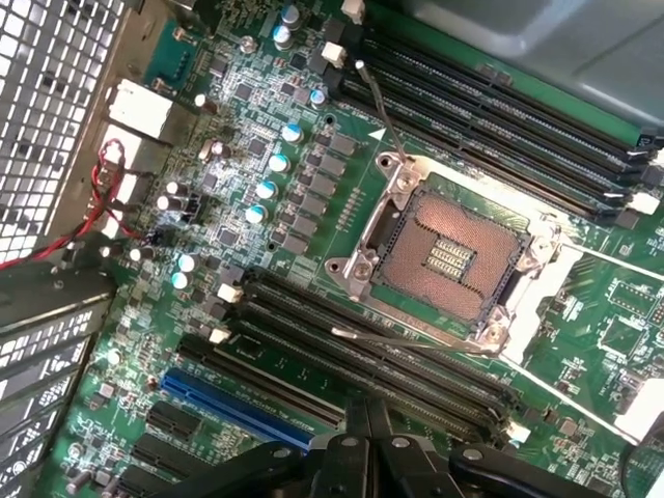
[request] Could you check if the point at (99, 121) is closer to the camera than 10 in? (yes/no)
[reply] Yes
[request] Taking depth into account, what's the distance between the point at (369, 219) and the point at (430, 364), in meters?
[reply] The distance is about 0.078 m.
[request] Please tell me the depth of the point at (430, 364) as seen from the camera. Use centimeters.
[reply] About 20.2 cm from the camera.
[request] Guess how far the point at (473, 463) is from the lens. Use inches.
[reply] Somewhere near 3.8 in.
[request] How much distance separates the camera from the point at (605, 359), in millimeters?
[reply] That's 198 mm.
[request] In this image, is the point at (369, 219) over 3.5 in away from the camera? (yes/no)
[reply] Yes
